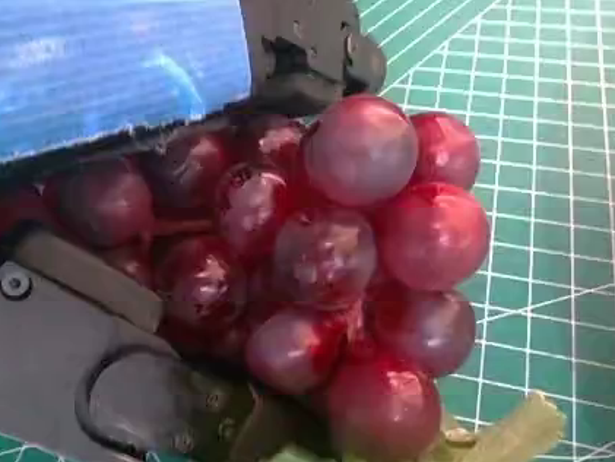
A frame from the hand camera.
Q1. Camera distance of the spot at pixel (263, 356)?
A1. roughly 97 millimeters

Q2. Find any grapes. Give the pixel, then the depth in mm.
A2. (349, 263), 96 millimeters

